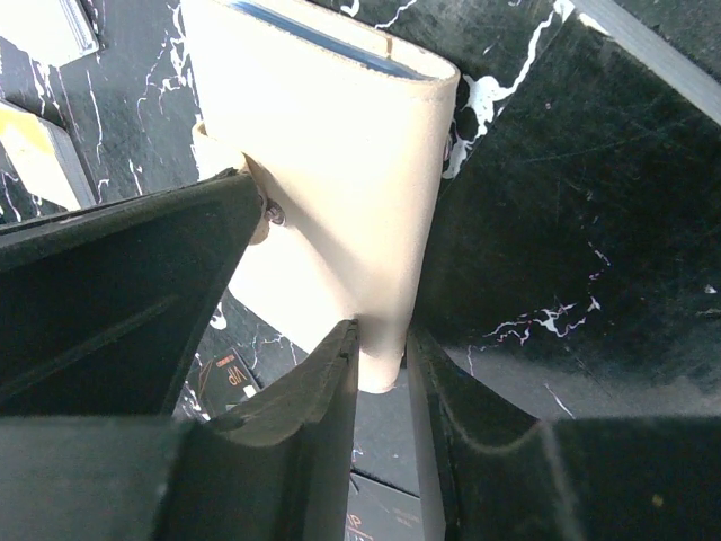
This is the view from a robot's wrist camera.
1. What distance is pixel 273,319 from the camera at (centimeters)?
18.1 centimeters.
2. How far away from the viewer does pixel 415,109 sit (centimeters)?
9.4 centimeters.
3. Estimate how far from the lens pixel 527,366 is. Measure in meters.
0.126 meters.
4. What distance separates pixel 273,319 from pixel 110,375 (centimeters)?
7.8 centimeters.
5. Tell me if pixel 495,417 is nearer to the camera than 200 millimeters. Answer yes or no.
Yes.
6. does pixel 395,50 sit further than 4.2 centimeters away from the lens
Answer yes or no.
Yes.
